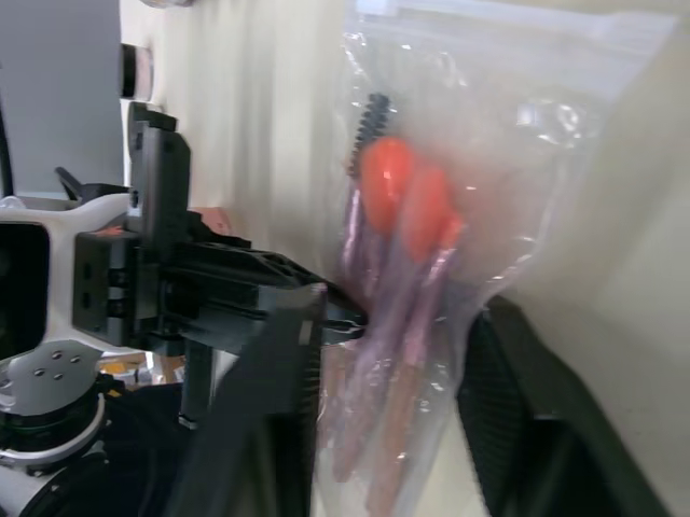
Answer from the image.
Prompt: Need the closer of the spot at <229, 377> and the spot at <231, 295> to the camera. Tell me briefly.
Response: The spot at <229, 377>.

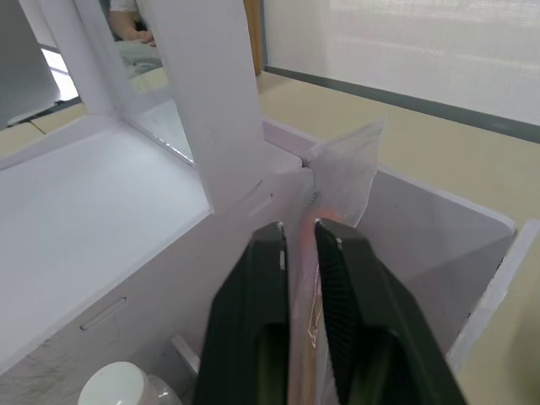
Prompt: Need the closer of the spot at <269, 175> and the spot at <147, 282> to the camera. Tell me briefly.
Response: The spot at <147, 282>.

